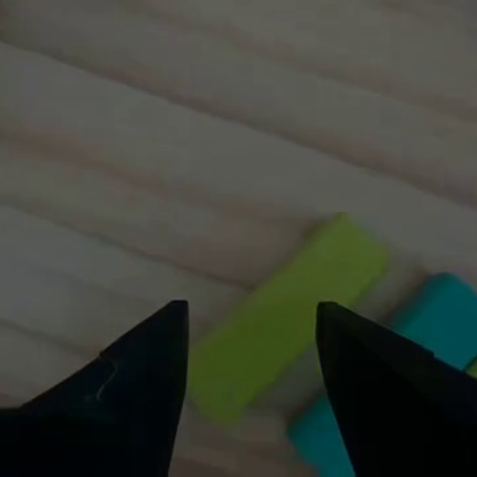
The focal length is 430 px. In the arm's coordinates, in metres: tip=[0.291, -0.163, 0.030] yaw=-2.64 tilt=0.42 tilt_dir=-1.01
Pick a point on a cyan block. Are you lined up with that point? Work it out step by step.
Cyan block: at (447, 318)
Where the gripper would land: (249, 304)
Error right in the picture ≈ 0.062 m
Error up in the picture ≈ -0.004 m
Picture right, in the arm's axes = (cos(yaw), sin(yaw)) = (cos(-2.64), sin(-2.64)) = (-0.877, -0.481)
Picture up, in the arm's axes = (-sin(yaw), cos(yaw)) = (0.481, -0.877)
Move = error right × picture right + error up × picture up = 0.062 × (-0.877, -0.481) + (-0.004) × (0.481, -0.877) = (-0.056, -0.026) m
New position = tip + move = (0.291, -0.163) + (-0.056, -0.026) = (0.235, -0.189) m
Distance to move = √((-0.056)² + (-0.026)²) = 0.062 m
Lined up (within 0.02 m)? 0.062 ≥ 0.02, so no
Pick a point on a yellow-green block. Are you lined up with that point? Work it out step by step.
Yellow-green block: at (286, 318)
Where the gripper would land: (249, 304)
Error right in the picture ≈ 0.011 m
Error up in the picture ≈ -0.004 m
Picture right, in the arm's axes = (cos(yaw), sin(yaw)) = (cos(-2.64), sin(-2.64)) = (-0.877, -0.481)
Picture up, in the arm's axes = (-sin(yaw), cos(yaw)) = (0.481, -0.877)
Move = error right × picture right + error up × picture up = 0.011 × (-0.877, -0.481) + (-0.004) × (0.481, -0.877) = (-0.012, -0.002) m
New position = tip + move = (0.291, -0.163) + (-0.012, -0.002) = (0.279, -0.165) m
Distance to move = √((-0.012)² + (-0.002)²) = 0.012 m
Lined up (within 0.02 m)? 0.012 < 0.02, so yes
